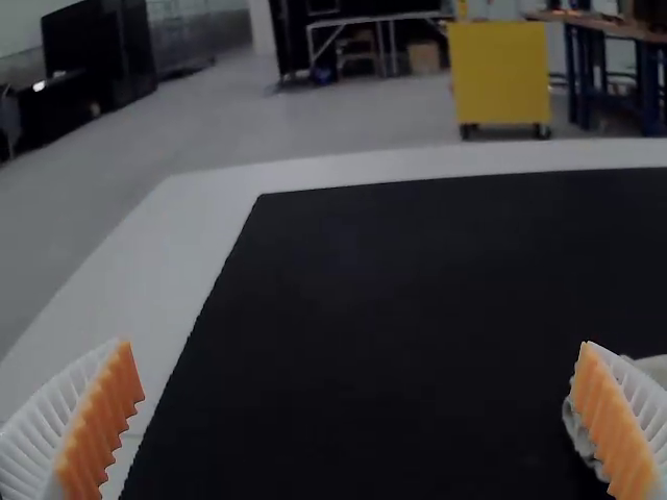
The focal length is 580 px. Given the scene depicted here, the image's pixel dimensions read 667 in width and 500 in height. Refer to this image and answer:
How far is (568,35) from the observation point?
13.946 ft

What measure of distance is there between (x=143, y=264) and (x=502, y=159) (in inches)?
24.25

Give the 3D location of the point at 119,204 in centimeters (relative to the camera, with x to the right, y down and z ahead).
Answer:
(-161.6, -37.5, 355.8)

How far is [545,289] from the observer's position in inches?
21.40

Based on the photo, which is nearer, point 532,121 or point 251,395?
point 251,395

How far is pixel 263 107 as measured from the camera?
5.704m

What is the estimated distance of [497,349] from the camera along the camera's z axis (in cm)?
46.5

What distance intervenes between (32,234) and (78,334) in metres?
3.382

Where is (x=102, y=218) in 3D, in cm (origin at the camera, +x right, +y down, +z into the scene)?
(-165.8, -27.2, 337.6)

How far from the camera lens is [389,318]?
533 millimetres

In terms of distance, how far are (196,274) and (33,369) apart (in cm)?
24.0

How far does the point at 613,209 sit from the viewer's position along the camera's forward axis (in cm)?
71.0

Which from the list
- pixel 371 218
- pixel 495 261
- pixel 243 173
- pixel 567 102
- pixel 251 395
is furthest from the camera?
pixel 567 102

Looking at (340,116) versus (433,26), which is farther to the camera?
(433,26)

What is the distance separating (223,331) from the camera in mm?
539

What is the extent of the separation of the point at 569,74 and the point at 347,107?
82.22 inches

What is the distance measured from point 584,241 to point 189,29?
317.02 inches

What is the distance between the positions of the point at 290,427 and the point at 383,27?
6.751m

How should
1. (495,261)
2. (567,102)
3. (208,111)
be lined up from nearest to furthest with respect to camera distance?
(495,261) → (567,102) → (208,111)

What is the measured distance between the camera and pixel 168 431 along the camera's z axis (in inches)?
16.01

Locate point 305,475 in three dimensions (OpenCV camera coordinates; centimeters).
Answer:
(-3.6, 14.3, 35.8)

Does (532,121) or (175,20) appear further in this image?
(175,20)

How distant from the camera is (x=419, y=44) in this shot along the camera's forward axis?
643.2cm
